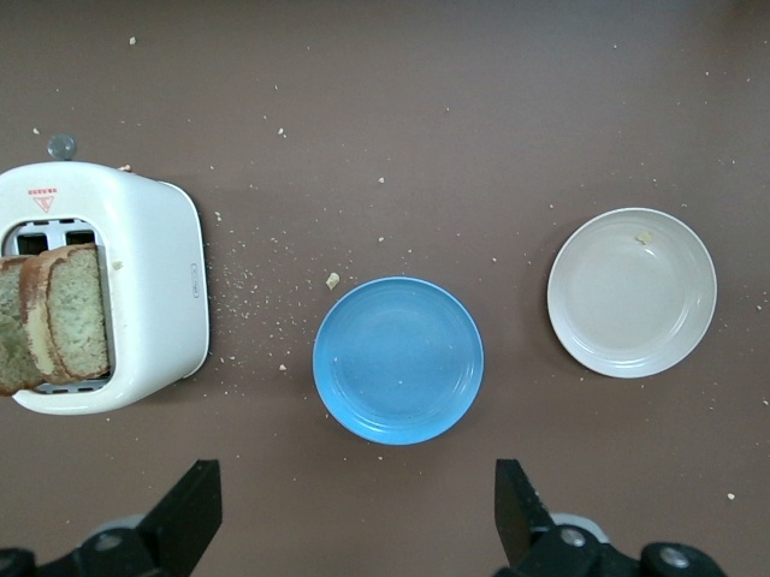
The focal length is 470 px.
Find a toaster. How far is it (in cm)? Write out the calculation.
Pixel: (142, 222)
Opposite edges: (94, 164), (115, 407)
Apparent size = sqrt((115 - 94)^2 + (407 - 164)^2) = 244 px
True size: about 21.3 cm
Depth = focal length * true size / apparent size = 470 * 21.3 / 244 = 41.0 cm
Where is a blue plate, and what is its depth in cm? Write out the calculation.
Pixel: (397, 354)
Opposite edges: (313, 361), (483, 361)
Apparent size = 483 - 313 = 170 px
True size: about 19.7 cm
Depth = focal length * true size / apparent size = 470 * 19.7 / 170 = 54.5 cm
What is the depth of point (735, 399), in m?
0.564
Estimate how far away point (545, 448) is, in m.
0.570
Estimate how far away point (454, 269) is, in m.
0.555
